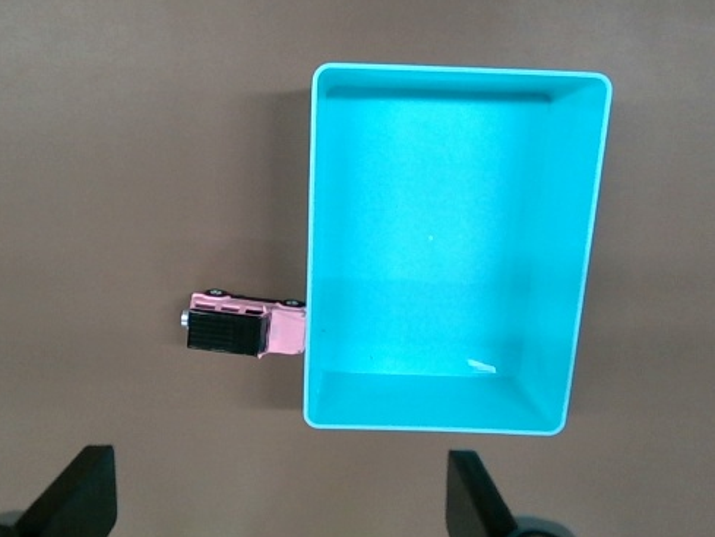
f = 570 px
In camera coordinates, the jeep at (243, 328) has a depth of 54.4 cm.
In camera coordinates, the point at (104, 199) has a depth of 55.2 cm.
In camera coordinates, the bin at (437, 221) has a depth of 57.6 cm.
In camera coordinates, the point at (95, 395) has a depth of 60.5 cm.
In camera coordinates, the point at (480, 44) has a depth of 53.2 cm.
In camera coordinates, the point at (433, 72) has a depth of 46.4 cm.
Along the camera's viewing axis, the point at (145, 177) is 54.9 cm out.
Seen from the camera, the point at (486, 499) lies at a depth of 12.4 cm.
